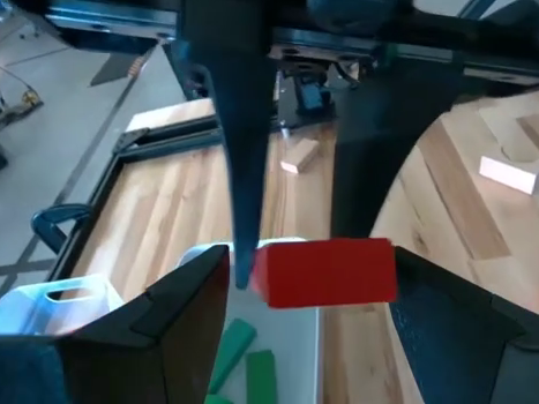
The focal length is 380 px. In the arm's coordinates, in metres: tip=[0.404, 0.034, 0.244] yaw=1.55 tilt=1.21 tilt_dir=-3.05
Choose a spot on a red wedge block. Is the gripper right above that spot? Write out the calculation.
Red wedge block: at (336, 271)
Where the gripper would land: below the picture
Error right in the picture ≈ 0.008 m
Error up in the picture ≈ -0.015 m (measured parallel to the ground, though from here the point appears above the landing spot)
Picture right, in the arm's axes = (cos(yaw), sin(yaw)) = (cos(1.55), sin(1.55)) = (0.021, 1.000)
Picture up, in the arm's axes = (-sin(yaw), cos(yaw)) = (-1.000, 0.021)
Move = error right × picture right + error up × picture up = 0.008 × (0.021, 1.000) + (-0.015) × (-1.000, 0.021) = (0.015, 0.008) m
New position = tip + move = (0.404, 0.034) + (0.015, 0.008) = (0.419, 0.042) m
Distance to move = √(0.015² + 0.008²) = 0.017 m
Lined up (within 0.02 m)? 0.017 < 0.02, so yes
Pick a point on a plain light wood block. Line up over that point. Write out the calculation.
Plain light wood block: at (518, 174)
Where the gripper would land: below the picture
Error right in the picture ≈ 0.201 m
Error up in the picture ≈ 0.260 m
Picture right, in the arm's axes = (cos(yaw), sin(yaw)) = (cos(1.55), sin(1.55)) = (0.021, 1.000)
Picture up, in the arm's axes = (-sin(yaw), cos(yaw)) = (-1.000, 0.021)
Move = error right × picture right + error up × picture up = 0.201 × (0.021, 1.000) + 0.260 × (-1.000, 0.021) = (-0.256, 0.206) m
New position = tip + move = (0.404, 0.034) + (-0.256, 0.206) = (0.148, 0.240) m
Distance to move = √((-0.256)² + 0.206²) = 0.329 m
Lined up before moving (within 0.02 m)? 0.329 ≥ 0.02, so no
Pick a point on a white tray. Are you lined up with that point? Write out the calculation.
White tray: at (287, 328)
Where the gripper would land: below the picture
Error right in the picture ≈ -0.074 m
Error up in the picture ≈ 0.126 m
Picture right, in the arm's axes = (cos(yaw), sin(yaw)) = (cos(1.55), sin(1.55)) = (0.021, 1.000)
Picture up, in the arm's axes = (-sin(yaw), cos(yaw)) = (-1.000, 0.021)
Move = error right × picture right + error up × picture up = -0.074 × (0.021, 1.000) + 0.126 × (-1.000, 0.021) = (-0.128, -0.071) m
New position = tip + move = (0.404, 0.034) + (-0.128, -0.071) = (0.276, -0.037) m
Distance to move = √((-0.128)² + (-0.071)²) = 0.146 m
Lined up (within 0.02 m)? 0.146 ≥ 0.02, so no
